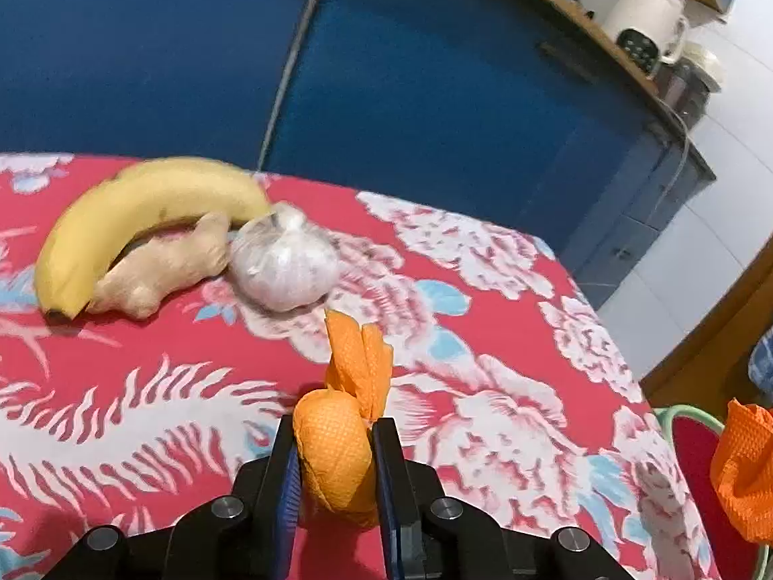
Query: Along the camera's depth axis, is the orange bag at 330,420 farther or closer than the ginger root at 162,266?
Result: closer
Query: Should the ginger root go left or right if it is to be horizontally centred in this photo?
Result: right
Query: Is the garlic bulb less than 90 millimetres wide? Return a boolean.
Result: true
